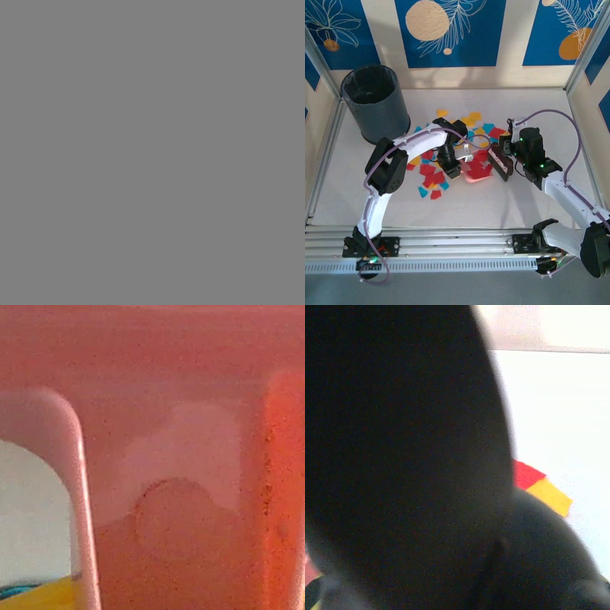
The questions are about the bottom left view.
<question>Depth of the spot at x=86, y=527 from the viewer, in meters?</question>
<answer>approx. 0.059 meters</answer>
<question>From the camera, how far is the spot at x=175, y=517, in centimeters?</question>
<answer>approx. 6.1 centimeters</answer>
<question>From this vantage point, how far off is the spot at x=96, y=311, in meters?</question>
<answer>approx. 0.085 meters</answer>
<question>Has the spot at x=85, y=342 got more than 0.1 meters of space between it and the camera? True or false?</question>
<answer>false</answer>
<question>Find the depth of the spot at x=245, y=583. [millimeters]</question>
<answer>approx. 64 millimeters</answer>
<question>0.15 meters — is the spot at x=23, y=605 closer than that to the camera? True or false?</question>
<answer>true</answer>
